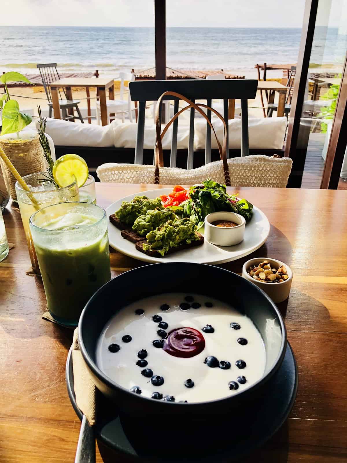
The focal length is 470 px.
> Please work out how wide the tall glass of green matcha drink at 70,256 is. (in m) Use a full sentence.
The width across the tall glass of green matcha drink at 70,256 works out to 0.076m.
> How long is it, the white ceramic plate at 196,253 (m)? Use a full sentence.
From one end to the other, the white ceramic plate at 196,253 is roughly 0.216m.
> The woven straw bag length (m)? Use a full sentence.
In real life, the woven straw bag is about 0.415m long.
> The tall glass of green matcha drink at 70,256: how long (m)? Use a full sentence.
The estimate for the length of the tall glass of green matcha drink at 70,256 is 0.129m.
